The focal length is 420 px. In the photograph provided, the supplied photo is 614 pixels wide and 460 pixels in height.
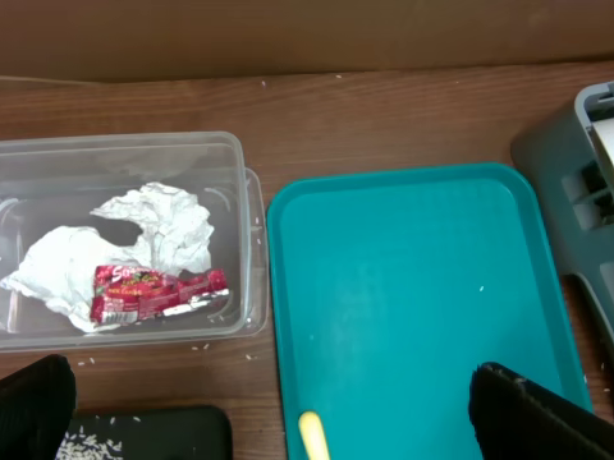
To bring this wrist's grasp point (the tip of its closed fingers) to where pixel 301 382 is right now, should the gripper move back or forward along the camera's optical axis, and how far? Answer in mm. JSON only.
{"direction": "forward", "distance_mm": 333}

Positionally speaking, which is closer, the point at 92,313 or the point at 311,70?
the point at 92,313

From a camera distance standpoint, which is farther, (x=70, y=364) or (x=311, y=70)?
(x=311, y=70)

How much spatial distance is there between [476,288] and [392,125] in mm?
213

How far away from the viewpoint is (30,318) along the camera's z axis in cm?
42.0

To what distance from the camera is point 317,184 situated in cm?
47.5

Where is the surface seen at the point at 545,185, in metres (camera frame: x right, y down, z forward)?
(0.263, -0.049, 0.479)

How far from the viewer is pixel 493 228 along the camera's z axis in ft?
1.598

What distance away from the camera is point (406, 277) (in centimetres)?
46.5

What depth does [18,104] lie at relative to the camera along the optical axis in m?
0.486

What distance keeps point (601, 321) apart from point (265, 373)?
1.139 ft

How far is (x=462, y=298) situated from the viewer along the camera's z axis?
0.463 meters

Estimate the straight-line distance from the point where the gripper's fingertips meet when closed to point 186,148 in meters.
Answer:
0.335

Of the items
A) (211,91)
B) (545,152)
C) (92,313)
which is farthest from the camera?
(211,91)

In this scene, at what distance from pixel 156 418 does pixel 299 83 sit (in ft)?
1.365

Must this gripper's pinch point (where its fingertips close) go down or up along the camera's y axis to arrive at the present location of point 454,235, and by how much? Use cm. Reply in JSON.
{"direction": "up", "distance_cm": 2.7}

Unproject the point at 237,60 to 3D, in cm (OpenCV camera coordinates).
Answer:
(-8.4, -20.3, 49.1)

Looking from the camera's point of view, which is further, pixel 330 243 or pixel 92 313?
pixel 330 243

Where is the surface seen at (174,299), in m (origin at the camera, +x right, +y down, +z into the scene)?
(-0.130, 0.068, 0.397)

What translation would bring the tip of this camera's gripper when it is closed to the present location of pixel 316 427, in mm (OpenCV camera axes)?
(17, 163, 320)

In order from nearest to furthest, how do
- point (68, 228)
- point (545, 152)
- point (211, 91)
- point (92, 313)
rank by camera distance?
point (92, 313)
point (68, 228)
point (545, 152)
point (211, 91)

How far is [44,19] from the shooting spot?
0.403 meters

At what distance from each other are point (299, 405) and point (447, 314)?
7.21 inches

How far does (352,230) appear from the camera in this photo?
1.554 feet

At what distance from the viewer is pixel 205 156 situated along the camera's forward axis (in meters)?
0.409

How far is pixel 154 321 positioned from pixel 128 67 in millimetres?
303

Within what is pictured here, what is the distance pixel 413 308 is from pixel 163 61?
0.404m
